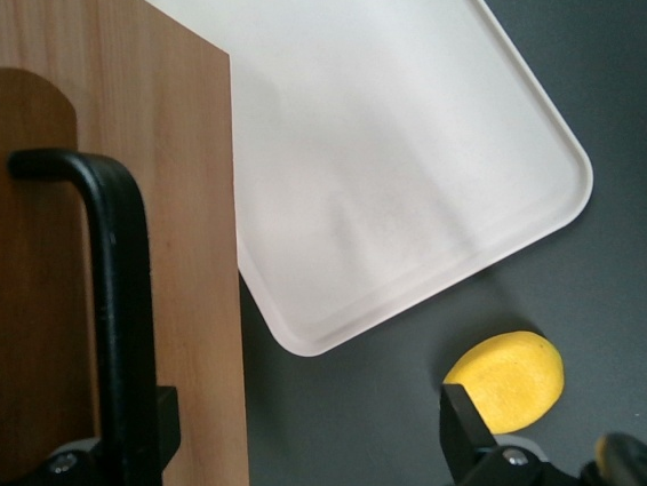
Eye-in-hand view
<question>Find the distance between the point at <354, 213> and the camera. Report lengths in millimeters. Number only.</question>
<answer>347</answer>
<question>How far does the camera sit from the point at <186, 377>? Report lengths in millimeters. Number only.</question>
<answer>180</answer>
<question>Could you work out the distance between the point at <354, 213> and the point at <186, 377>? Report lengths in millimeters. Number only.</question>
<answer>201</answer>
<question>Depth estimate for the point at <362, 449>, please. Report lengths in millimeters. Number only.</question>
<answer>360</answer>
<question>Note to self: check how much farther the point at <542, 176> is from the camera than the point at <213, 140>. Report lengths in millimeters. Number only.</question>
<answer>83</answer>
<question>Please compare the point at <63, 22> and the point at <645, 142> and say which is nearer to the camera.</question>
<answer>point at <63, 22></answer>
